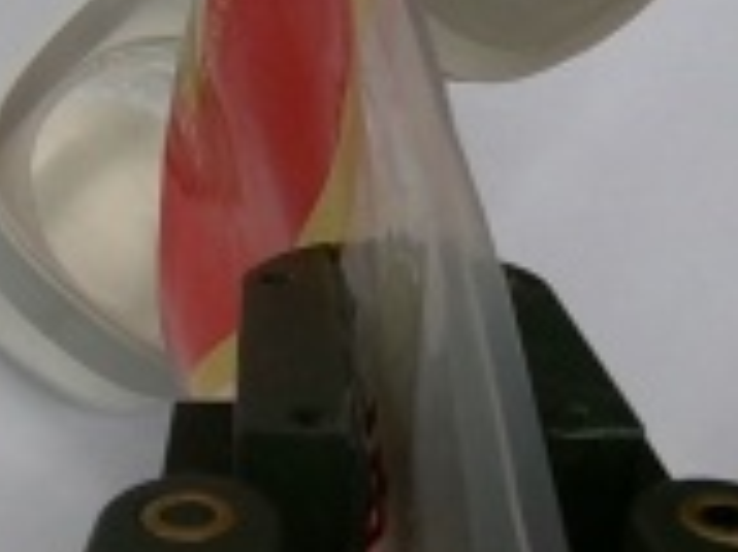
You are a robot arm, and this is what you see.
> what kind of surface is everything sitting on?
It's a plain white or light grey surface.
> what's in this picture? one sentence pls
A dark gripper is holding a clear plastic packet with a red and yellow printed part, with pale rounded container-like items behind it on a white surface.
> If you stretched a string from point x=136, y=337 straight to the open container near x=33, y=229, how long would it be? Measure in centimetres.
2.9
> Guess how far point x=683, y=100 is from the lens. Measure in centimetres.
39.1
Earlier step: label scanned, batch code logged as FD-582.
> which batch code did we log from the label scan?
The logged batch code was FD-582.
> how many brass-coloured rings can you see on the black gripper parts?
two
